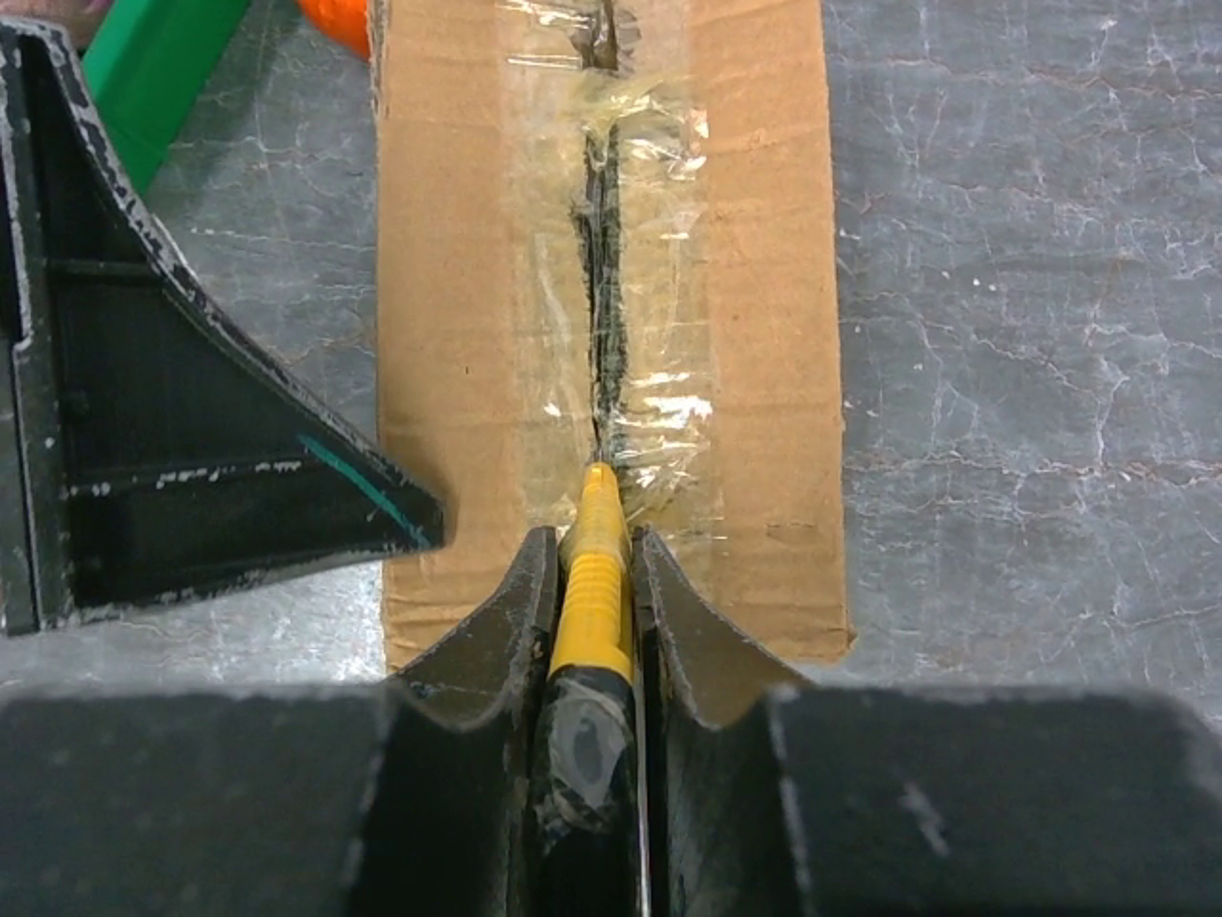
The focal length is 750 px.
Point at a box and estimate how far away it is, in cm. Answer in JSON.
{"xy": [499, 115], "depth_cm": 19.2}
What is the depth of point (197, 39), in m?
0.316
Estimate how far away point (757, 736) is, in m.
0.040
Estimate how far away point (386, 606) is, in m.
0.179
